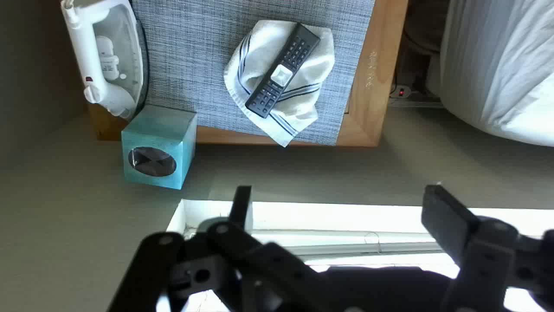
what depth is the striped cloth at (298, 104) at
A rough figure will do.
26 inches

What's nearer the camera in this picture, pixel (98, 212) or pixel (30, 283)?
pixel (30, 283)

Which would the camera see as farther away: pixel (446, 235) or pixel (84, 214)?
pixel (84, 214)

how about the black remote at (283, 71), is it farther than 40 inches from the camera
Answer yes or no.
no

